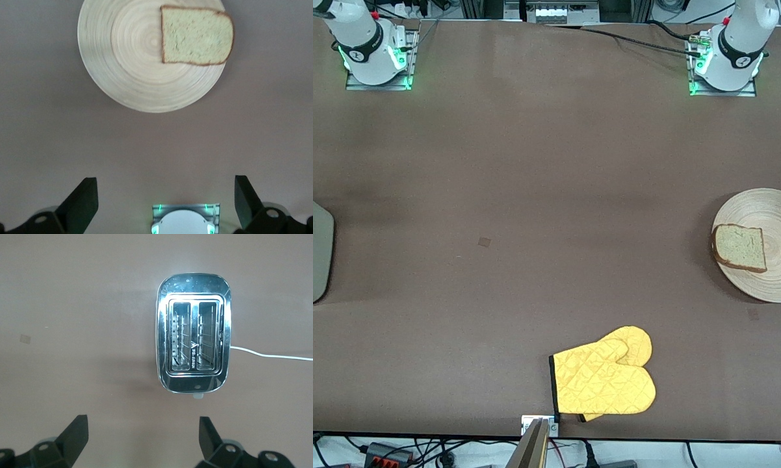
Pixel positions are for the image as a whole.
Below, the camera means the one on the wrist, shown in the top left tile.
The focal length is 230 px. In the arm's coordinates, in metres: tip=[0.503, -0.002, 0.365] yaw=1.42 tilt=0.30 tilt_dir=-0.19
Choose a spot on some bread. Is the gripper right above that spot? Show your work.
Bread: at (197, 36)
Going straight down, the gripper lands at: (178, 61)
Gap right in the image ≈ 0.040 m
Gap up in the image ≈ 0.052 m
Image right, in the arm's axes = (cos(yaw), sin(yaw)) = (cos(1.42), sin(1.42)) = (0.150, 0.989)
Image up, in the arm's axes = (-sin(yaw), cos(yaw)) = (-0.989, 0.150)
Move = gap right · image right + gap up · image up = 0.040 · (0.150, 0.989) + 0.052 · (-0.989, 0.150) = (-0.045, 0.047) m
Target = tip + move = (0.503, -0.002) + (-0.045, 0.047) = (0.458, 0.045) m
Length of the move = √((-0.045)² + 0.047²) = 0.065 m
Lined up (within 0.02 m)? 0.065 ≥ 0.02, so no
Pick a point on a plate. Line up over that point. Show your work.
Plate: at (123, 49)
Going straight down, the gripper lands at: (178, 61)
Gap right in the image ≈ -0.117 m
Gap up in the image ≈ 0.024 m
Image right, in the arm's axes = (cos(yaw), sin(yaw)) = (cos(1.42), sin(1.42)) = (0.150, 0.989)
Image up, in the arm's axes = (-sin(yaw), cos(yaw)) = (-0.989, 0.150)
Move = gap right · image right + gap up · image up = -0.117 · (0.150, 0.989) + 0.024 · (-0.989, 0.150) = (-0.041, -0.112) m
Target = tip + move = (0.503, -0.002) + (-0.041, -0.112) = (0.462, -0.114) m
Length of the move = √((-0.041)² + (-0.112)²) = 0.119 m
Already lined up (within 0.02 m)? 0.119 ≥ 0.02, so no
